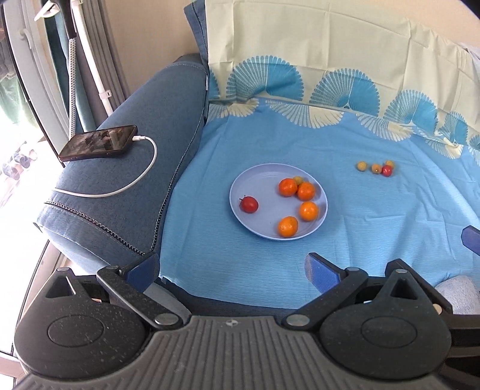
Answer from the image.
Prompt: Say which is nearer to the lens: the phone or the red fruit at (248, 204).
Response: The phone

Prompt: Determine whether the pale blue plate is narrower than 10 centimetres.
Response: No

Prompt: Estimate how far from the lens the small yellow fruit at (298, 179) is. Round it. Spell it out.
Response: Forty-six centimetres

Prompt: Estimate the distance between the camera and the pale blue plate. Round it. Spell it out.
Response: Forty-seven centimetres

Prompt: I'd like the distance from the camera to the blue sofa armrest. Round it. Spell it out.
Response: Thirty-three centimetres

